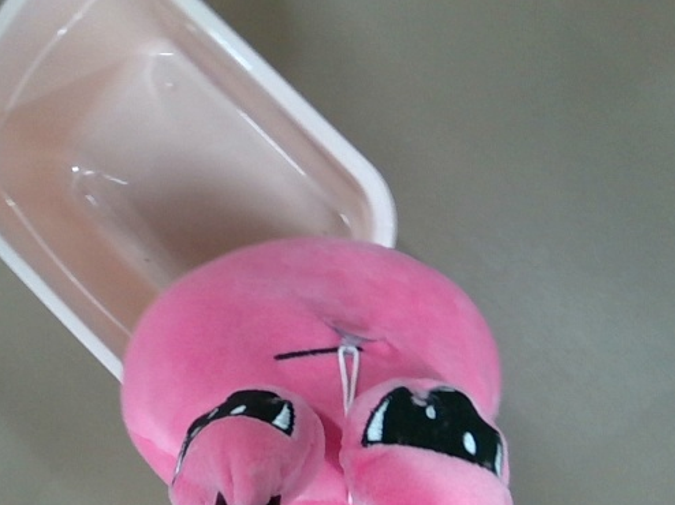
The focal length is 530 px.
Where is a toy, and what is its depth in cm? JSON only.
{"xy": [317, 373], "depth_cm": 20.8}
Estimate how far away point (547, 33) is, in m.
0.443
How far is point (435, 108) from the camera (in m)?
0.467
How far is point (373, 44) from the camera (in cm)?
46.9
